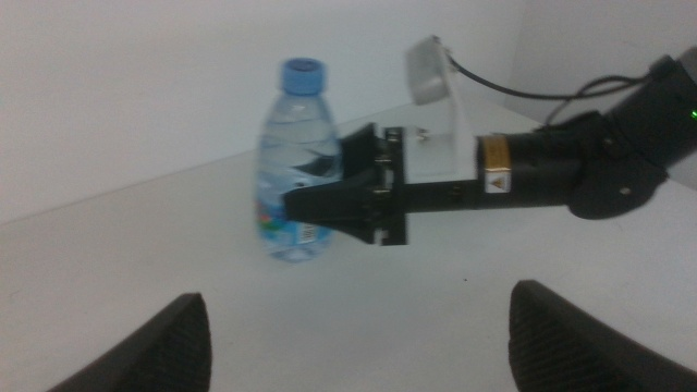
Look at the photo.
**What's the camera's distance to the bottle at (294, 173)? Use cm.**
34.9 cm

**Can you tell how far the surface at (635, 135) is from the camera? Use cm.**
30.9 cm

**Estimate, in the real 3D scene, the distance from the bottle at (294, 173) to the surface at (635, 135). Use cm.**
22.2 cm

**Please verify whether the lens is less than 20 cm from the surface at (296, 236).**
no

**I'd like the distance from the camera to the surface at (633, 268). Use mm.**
501 mm

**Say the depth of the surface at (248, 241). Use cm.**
53.4 cm

